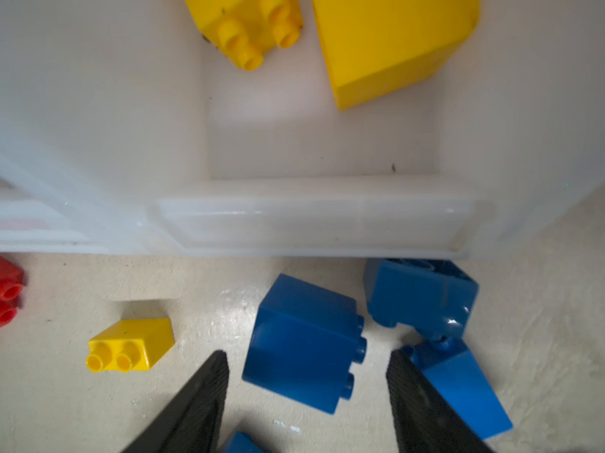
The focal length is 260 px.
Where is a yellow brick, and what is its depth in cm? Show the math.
Position in the image: (245, 27)
Edge pixels: (204, 35), (299, 35)
Size in pixels = 299 − 204 = 95 px
Real size ≈ 3.4 cm
Distance = focal length × real size ÷ size in pixels = 260 × 3.4 ÷ 95 = 9.3 cm
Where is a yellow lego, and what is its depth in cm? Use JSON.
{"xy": [129, 346], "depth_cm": 12.3}
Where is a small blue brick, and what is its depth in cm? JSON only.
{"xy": [306, 343], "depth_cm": 9.5}
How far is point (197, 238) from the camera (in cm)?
8.5
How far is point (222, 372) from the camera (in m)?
0.089
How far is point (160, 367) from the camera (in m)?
0.147
